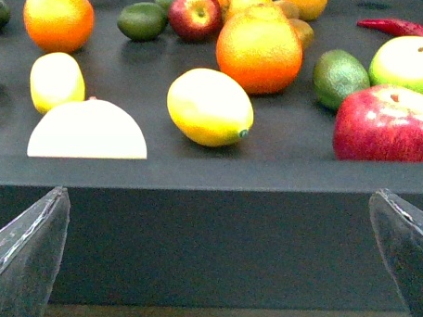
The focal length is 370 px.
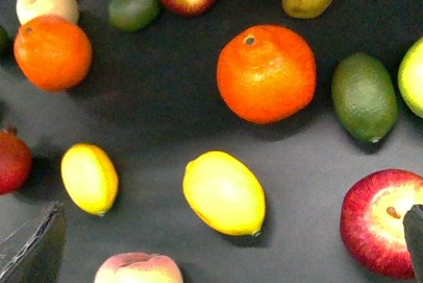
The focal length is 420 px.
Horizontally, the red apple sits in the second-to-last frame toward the right.
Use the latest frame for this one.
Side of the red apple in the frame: right.
